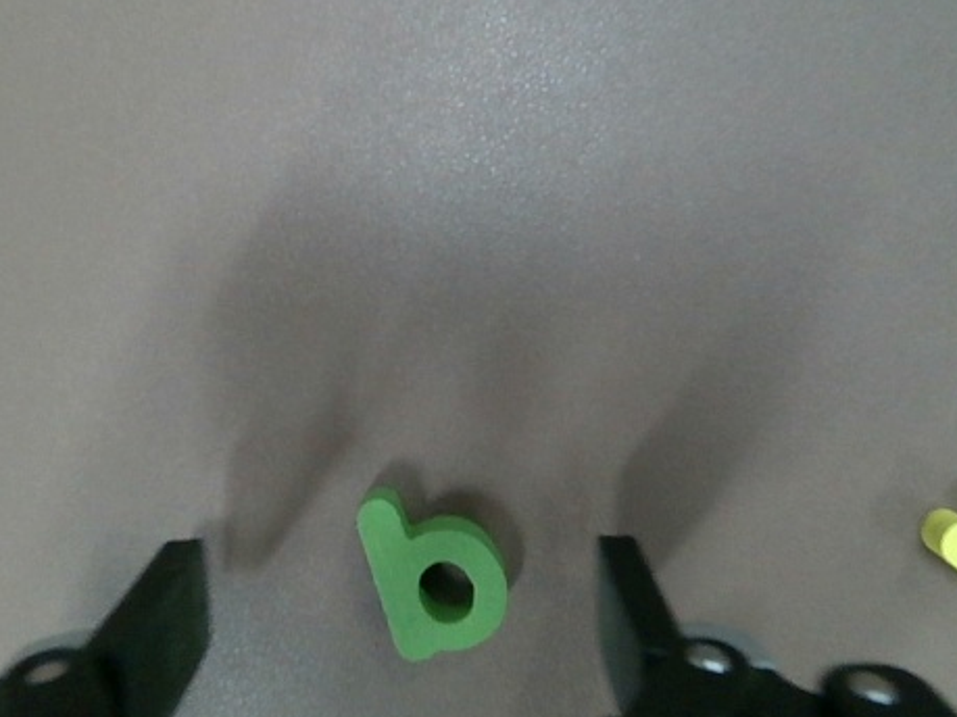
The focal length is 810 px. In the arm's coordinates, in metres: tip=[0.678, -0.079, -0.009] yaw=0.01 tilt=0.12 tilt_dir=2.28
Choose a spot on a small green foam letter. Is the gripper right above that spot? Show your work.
Small green foam letter: at (430, 624)
Spot straight below the gripper: (401, 561)
Offset right in the picture ≈ 0.007 m
Offset up in the picture ≈ -0.007 m
Picture right, in the arm's axes = (cos(yaw), sin(yaw)) = (cos(0.01), sin(0.01)) = (1.000, 0.010)
Picture up, in the arm's axes = (-sin(yaw), cos(yaw)) = (-0.010, 1.000)
Move = offset right × picture right + offset up × picture up = 0.007 × (1.000, 0.010) + (-0.007) × (-0.010, 1.000) = (0.007, -0.007) m
New position = tip + move = (0.678, -0.079) + (0.007, -0.007) = (0.685, -0.086) m
Distance to move = √(0.007² + (-0.007)²) = 0.010 m
Lined up (within 0.02 m)? 0.010 < 0.02, so yes
